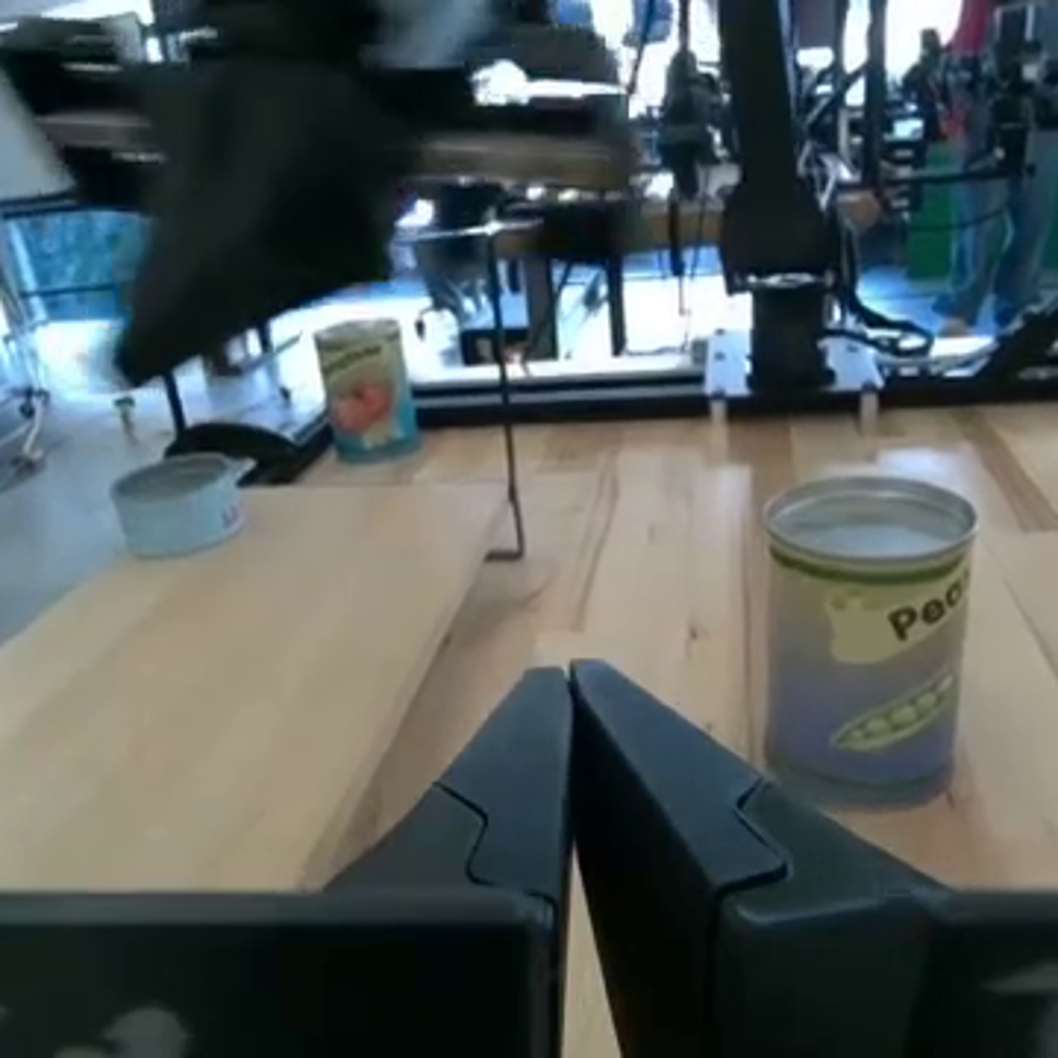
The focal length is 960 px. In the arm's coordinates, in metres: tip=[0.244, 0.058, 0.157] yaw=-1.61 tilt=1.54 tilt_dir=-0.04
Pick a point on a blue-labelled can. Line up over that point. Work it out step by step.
Blue-labelled can: pixel (871, 533)
Going straight down, the gripper lands: below the picture
Gap right in the picture ≈ 0.112 m
Gap up in the picture ≈ 0.195 m
Picture right, in the arm's axes = (cos(yaw), sin(yaw)) = (cos(-1.61), sin(-1.61)) = (-0.039, -0.999)
Picture up, in the arm's axes = (-sin(yaw), cos(yaw)) = (0.999, -0.039)
Move = gap right * picture right + gap up * picture up = 0.112 * (-0.039, -0.999) + 0.195 * (0.999, -0.039) = (0.190, -0.119) m
Goal = tip + move = (0.244, 0.058) + (0.190, -0.119) = (0.434, -0.061) m
Distance to move = sqrt(0.190^2 + (-0.119)^2) = 0.224 m
Lined up already (within 0.02 m)? 0.224 >= 0.02, so no
